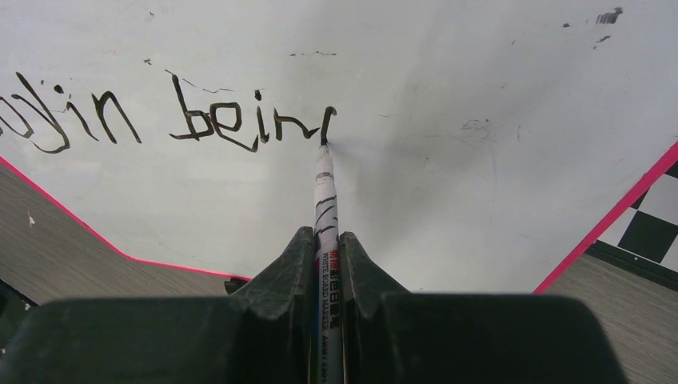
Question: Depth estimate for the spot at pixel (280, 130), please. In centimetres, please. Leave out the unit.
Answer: 18.1

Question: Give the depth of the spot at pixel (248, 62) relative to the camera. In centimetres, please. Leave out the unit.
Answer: 15.1

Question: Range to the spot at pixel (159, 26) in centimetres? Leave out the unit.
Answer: 14.5

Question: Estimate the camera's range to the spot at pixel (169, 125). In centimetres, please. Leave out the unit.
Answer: 19.4

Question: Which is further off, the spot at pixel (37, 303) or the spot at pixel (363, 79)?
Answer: spot at pixel (37, 303)

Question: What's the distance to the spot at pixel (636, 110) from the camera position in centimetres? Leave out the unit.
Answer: 13.3

